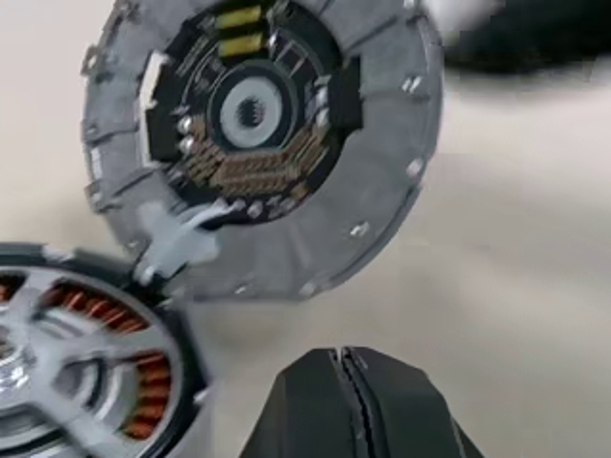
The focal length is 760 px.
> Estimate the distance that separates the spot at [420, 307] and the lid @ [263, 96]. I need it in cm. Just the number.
9
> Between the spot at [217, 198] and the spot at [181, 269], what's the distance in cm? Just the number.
2
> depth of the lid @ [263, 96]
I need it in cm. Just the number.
19
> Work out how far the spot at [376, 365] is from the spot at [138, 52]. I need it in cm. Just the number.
13
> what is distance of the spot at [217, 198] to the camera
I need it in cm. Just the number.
19
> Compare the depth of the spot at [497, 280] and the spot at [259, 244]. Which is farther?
spot at [497, 280]
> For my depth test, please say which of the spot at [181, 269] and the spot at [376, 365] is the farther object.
spot at [181, 269]
